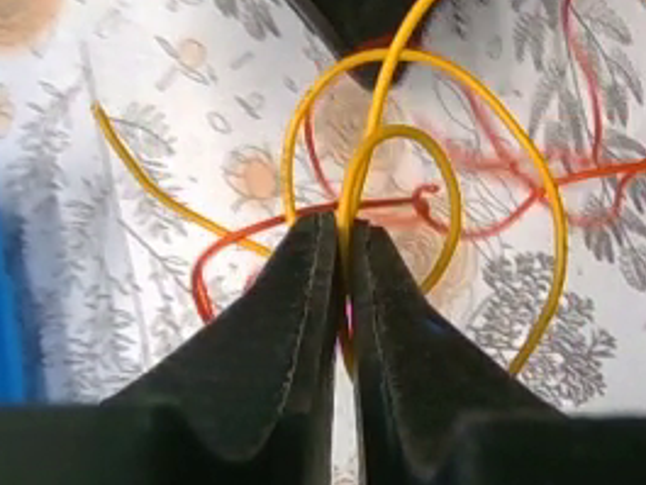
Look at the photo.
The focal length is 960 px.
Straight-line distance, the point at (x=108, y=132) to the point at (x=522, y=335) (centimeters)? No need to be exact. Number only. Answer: 15
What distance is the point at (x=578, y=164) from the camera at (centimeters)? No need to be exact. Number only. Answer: 28
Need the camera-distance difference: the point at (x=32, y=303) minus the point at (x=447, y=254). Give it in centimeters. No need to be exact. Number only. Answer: 4
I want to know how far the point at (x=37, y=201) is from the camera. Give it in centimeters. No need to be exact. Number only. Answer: 33
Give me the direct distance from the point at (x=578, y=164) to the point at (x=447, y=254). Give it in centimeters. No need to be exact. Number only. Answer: 5
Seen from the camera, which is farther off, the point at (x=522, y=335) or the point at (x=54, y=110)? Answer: point at (x=54, y=110)
